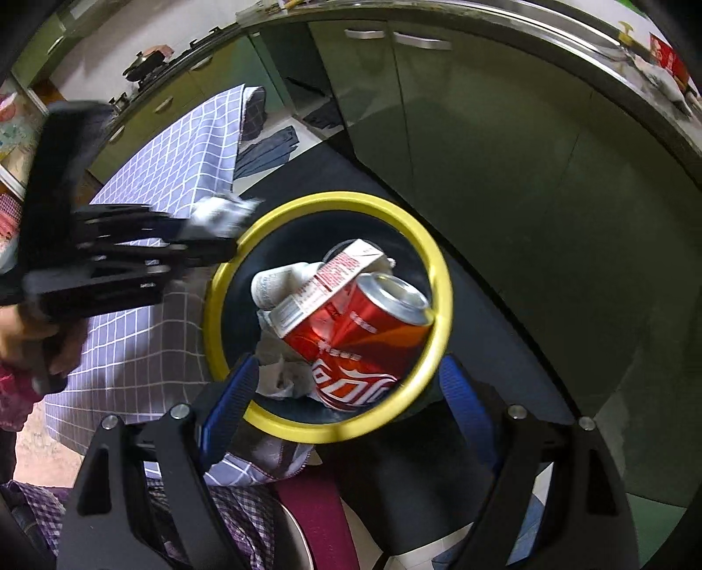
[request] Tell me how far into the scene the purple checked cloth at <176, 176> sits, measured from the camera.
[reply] approx. 30.5 centimeters
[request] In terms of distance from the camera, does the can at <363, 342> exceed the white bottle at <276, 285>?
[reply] no
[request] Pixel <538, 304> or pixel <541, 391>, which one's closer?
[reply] pixel <538, 304>
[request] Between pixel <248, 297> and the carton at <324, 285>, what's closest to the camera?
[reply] the carton at <324, 285>
